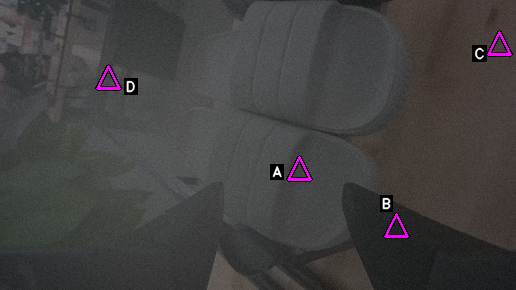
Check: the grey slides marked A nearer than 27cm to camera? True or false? true
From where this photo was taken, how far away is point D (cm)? 250.4cm
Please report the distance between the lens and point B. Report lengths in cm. 7.0cm
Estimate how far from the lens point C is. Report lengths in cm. 27.3cm
